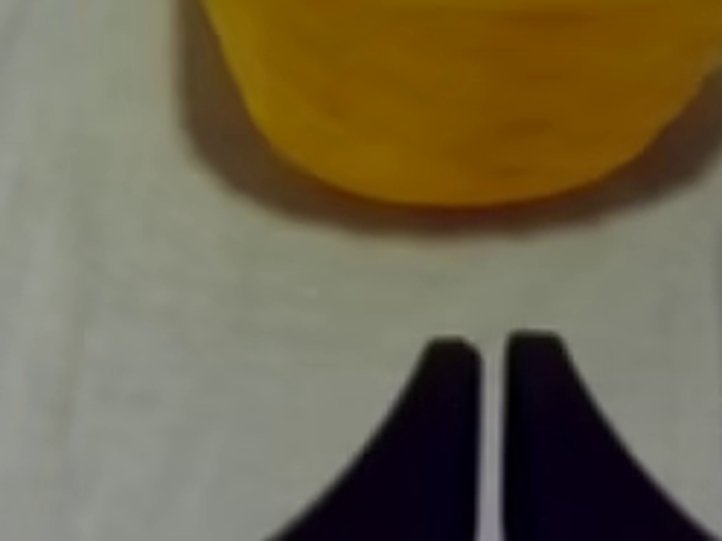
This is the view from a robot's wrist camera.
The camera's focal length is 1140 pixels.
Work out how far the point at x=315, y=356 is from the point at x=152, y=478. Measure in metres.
0.054
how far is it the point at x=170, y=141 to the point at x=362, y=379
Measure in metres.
0.095
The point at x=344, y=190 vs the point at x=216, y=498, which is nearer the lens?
point at x=216, y=498
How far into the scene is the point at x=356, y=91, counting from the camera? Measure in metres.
0.275
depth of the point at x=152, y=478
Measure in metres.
0.270
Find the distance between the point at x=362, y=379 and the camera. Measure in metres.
0.292
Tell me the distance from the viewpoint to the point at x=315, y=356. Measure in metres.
0.295
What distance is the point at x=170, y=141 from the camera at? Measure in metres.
0.331
